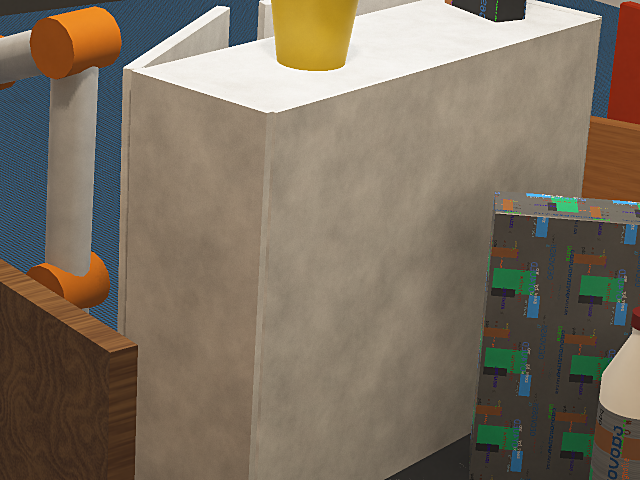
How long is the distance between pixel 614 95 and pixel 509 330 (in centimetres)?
273.2

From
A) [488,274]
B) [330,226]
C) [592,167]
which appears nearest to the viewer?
[330,226]

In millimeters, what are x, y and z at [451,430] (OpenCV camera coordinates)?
(134, 193, 1894)

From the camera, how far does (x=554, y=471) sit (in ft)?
5.969

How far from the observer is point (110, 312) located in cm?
432.7

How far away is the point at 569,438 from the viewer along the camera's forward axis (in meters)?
1.805

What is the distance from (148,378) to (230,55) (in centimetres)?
30.4

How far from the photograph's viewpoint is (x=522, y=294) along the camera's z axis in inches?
69.13

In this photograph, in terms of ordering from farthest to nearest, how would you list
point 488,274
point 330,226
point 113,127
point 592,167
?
point 113,127 > point 592,167 > point 488,274 > point 330,226

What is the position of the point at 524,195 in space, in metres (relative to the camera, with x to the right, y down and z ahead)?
(0.195, -0.042, 1.778)

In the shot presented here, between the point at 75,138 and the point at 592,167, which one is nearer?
the point at 75,138

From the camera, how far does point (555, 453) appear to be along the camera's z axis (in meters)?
1.812

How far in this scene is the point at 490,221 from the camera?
1.840 m

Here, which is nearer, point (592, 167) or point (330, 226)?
point (330, 226)

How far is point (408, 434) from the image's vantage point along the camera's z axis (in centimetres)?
183.2

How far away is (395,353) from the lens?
177.3cm

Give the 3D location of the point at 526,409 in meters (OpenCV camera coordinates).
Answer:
(0.199, 0.163, 1.798)

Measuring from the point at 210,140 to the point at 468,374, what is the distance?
451 mm

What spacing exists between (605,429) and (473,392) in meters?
0.234

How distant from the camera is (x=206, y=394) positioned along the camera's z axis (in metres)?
1.660

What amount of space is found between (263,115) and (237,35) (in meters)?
5.200

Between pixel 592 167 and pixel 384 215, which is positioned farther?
pixel 592 167

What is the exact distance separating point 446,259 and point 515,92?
176 mm
